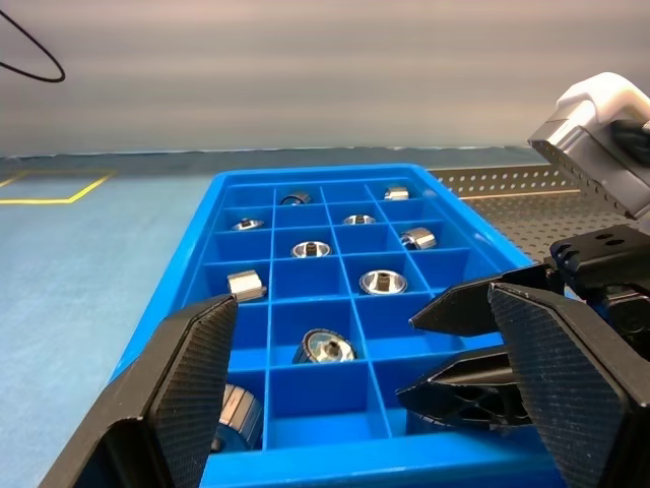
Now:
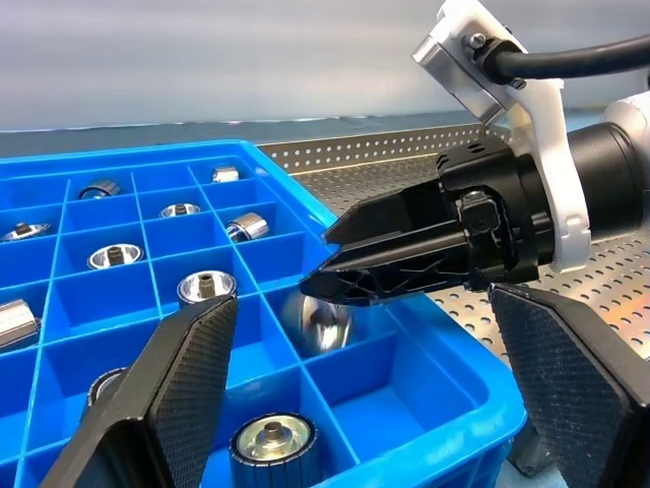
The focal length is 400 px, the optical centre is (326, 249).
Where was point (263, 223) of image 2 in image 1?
[431, 237]
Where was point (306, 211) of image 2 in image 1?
[473, 231]
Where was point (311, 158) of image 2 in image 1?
[475, 184]
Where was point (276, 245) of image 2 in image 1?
[444, 256]
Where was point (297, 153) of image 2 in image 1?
[462, 178]
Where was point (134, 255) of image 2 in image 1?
[324, 251]
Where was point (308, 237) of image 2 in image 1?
[473, 253]
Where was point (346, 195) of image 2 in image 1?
[509, 222]
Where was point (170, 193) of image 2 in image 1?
[350, 205]
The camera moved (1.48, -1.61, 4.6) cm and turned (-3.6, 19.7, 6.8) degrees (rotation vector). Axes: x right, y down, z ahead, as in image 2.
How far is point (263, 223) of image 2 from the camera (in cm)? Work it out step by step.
Same point in image 1: (431, 237)
Lens distortion: small
Without the rotation = (431, 237) rotated by (3.6, -19.7, -6.8) degrees = (288, 208)
Parallax in x = 288 − 263 = 25 px
Pixels from centre = 288 − 326 = -38 px
Depth = (focal length × move right − pixels from centre × move ahead) ÷ parallax = (400 × 1.48 − (-38) × 4.6) ÷ 25 = (592 − (-174.8)) ÷ 25 = 766.8 ÷ 25 = 30.7 cm
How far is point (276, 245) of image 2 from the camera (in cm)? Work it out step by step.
Same point in image 1: (444, 256)
Lens distortion: small
Without the rotation = (444, 256) rotated by (3.6, -19.7, -6.8) degrees = (302, 225)
Parallax in x = 302 − 276 = 26 px
Pixels from centre = 302 − 326 = -24 px
Depth = (focal length × move right − pixels from centre × move ahead) ÷ parallax = (400 × 1.48 − (-24) × 4.6) ÷ 26 = (592 − (-110.4)) ÷ 26 = 702.4 ÷ 26 = 27.0 cm
